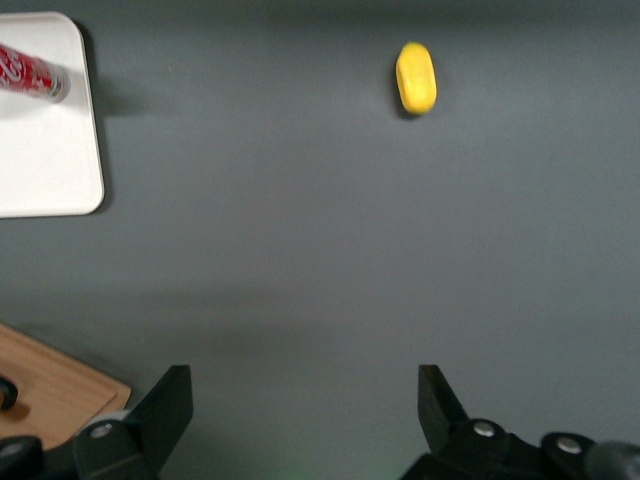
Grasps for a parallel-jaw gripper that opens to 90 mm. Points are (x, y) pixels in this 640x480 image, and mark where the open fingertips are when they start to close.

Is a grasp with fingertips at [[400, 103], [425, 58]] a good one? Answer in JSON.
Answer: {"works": false, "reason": "too_narrow"}

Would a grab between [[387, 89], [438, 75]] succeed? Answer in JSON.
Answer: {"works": true}

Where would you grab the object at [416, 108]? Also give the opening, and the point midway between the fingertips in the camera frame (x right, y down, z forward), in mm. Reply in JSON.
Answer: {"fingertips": [[388, 87], [437, 74]], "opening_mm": 66, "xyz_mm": [118, -213, 512]}

